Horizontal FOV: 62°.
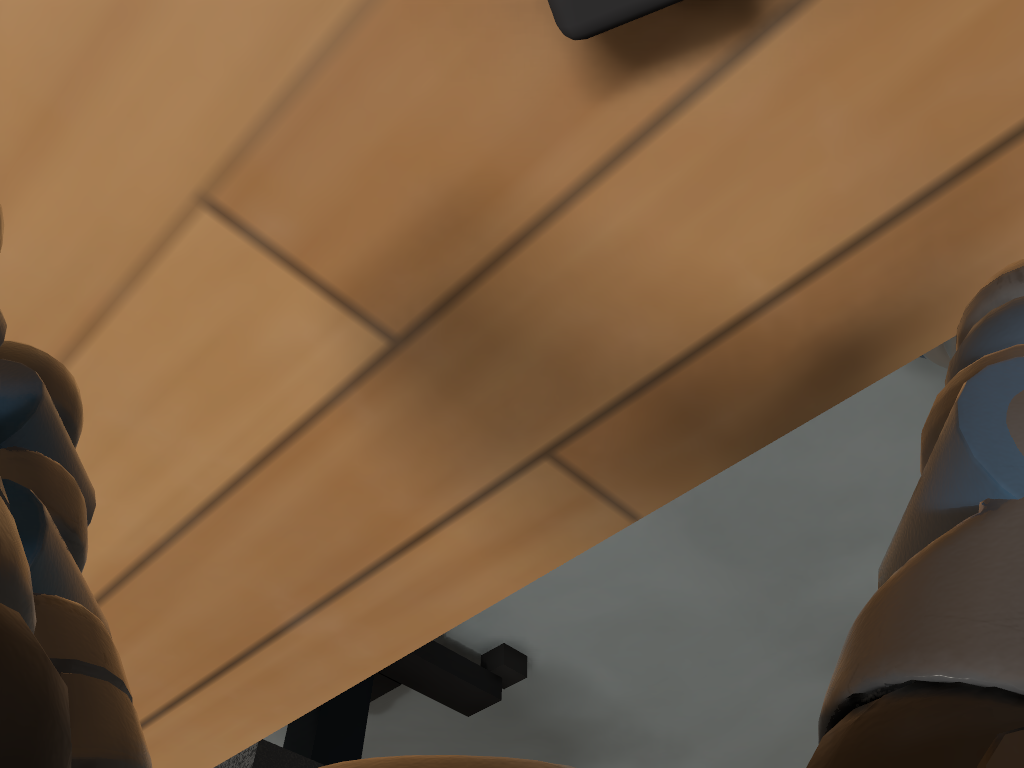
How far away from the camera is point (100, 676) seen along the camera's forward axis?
0.276ft

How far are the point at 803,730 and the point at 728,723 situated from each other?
183mm

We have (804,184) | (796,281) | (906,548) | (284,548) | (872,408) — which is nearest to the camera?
(906,548)

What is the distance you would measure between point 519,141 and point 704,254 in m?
0.064

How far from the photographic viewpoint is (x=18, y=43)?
8.20 inches

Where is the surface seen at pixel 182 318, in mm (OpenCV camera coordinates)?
(-102, -20, 263)

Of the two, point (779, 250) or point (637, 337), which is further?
point (637, 337)

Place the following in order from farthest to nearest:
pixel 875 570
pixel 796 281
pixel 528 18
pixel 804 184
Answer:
pixel 875 570 → pixel 796 281 → pixel 804 184 → pixel 528 18

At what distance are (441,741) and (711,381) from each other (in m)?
1.996

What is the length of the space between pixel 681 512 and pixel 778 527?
0.182 meters

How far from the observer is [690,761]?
6.900 feet

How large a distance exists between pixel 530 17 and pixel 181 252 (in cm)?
12.1

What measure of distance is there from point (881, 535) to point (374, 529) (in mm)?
1416

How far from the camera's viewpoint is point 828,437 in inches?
53.92

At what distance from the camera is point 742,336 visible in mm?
264

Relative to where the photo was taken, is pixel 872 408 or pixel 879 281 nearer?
pixel 879 281

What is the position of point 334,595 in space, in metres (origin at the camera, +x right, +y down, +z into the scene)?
(-0.075, 0.089, 0.356)

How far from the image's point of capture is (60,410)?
0.384 feet

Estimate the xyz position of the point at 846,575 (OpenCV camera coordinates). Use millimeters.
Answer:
(635, 363, 1605)

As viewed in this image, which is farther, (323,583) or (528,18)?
(323,583)

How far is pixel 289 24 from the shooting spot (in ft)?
0.670

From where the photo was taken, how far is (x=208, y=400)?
11.21 inches

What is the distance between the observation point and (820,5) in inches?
7.86
